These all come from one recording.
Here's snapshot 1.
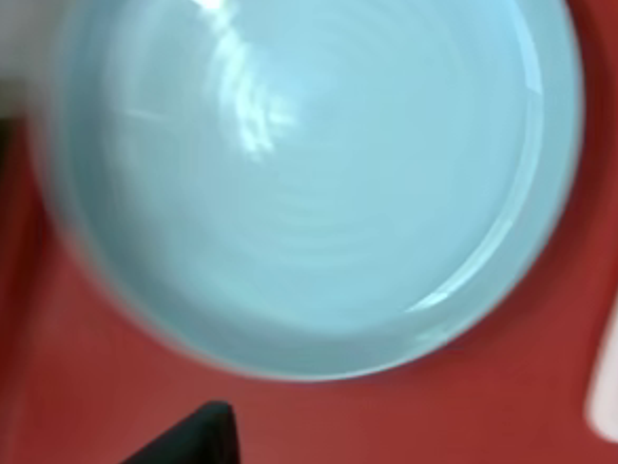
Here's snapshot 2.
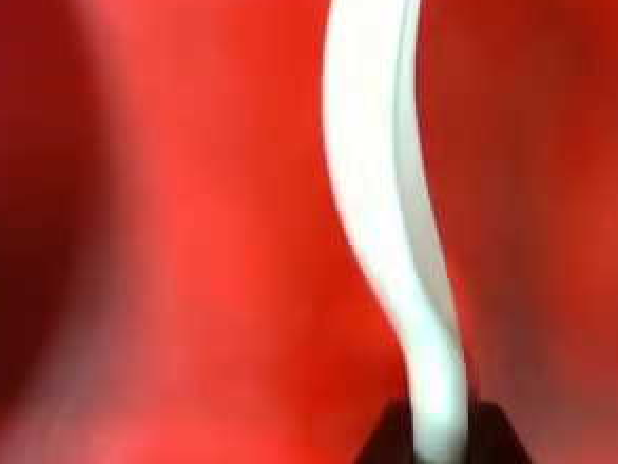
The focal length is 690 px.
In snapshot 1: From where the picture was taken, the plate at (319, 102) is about 25.0 cm away.
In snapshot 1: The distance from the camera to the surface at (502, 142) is 22.4 cm.
